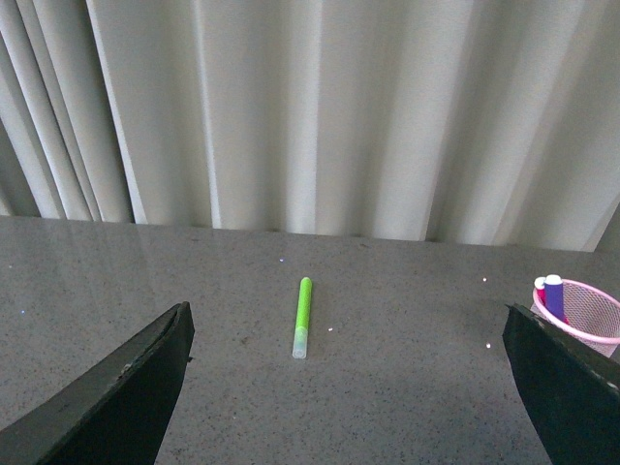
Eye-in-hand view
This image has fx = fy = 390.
<question>Need depth of the point at [242, 75] from the camera.
(A) 926 millimeters
(B) 549 millimeters
(C) 325 millimeters</question>
<answer>B</answer>
<question>Tell me how far into the scene the point at [419, 64] sits, measured from the camera.
(A) 1136 millimeters
(B) 525 millimeters
(C) 112 millimeters
(D) 243 millimeters</question>
<answer>B</answer>
<question>Report the depth value at the point at [513, 172].
(A) 597 millimeters
(B) 418 millimeters</question>
<answer>A</answer>
<question>Could you estimate how far the point at [248, 62] is from the camera?
(A) 542 millimeters
(B) 297 millimeters</question>
<answer>A</answer>
<question>Quick check: how far is the point at [511, 289] from the point at [248, 62]?
(A) 501 millimeters
(B) 761 millimeters</question>
<answer>A</answer>
